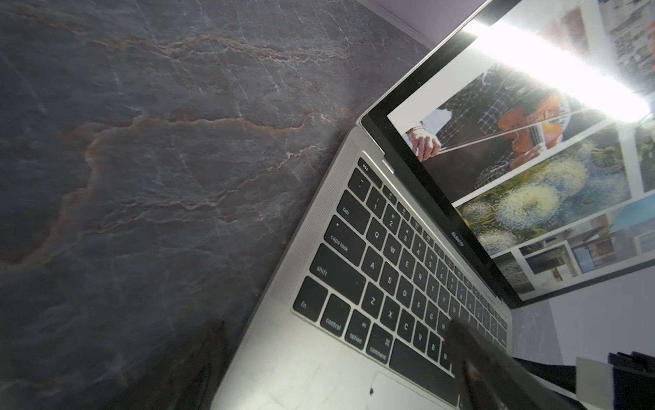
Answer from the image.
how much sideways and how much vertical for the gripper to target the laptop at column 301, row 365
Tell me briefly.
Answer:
About 0.014m left and 0.028m down.
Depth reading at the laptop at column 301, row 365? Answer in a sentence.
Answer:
Its depth is about 0.111m.
